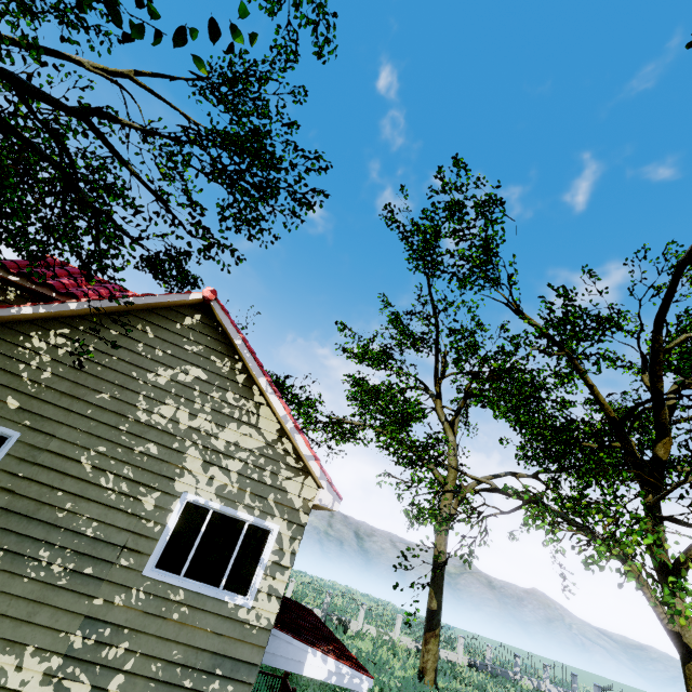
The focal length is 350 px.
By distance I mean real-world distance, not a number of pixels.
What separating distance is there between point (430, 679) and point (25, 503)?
82.4 ft

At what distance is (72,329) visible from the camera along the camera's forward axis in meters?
7.14

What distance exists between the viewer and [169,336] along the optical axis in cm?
771

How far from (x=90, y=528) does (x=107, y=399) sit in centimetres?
228

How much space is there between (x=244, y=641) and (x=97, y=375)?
18.7ft

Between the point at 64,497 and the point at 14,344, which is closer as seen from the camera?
the point at 64,497

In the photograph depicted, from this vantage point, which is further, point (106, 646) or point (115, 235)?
point (115, 235)

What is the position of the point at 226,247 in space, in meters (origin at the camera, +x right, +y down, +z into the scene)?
(-2.32, -1.92, 6.72)

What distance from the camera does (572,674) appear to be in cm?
3216

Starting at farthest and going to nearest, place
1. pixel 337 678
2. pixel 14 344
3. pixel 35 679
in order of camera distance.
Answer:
pixel 337 678 → pixel 14 344 → pixel 35 679

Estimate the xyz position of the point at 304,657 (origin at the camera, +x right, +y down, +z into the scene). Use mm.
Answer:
(-952, 7132, 7910)

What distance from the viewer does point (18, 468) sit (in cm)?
601

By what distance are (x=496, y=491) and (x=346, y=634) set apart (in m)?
21.6

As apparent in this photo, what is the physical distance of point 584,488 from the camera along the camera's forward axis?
52.5ft

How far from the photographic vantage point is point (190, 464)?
22.6 ft

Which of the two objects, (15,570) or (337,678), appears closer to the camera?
(15,570)

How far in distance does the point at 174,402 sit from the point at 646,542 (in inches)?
396

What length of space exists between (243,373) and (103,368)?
276 cm

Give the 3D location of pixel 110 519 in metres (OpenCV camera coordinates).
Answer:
(-4.18, 3.09, 6.15)

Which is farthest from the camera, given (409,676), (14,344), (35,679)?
(409,676)

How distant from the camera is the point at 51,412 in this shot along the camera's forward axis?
6.47 meters

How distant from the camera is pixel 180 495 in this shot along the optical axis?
21.7 ft

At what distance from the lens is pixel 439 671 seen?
23891 mm
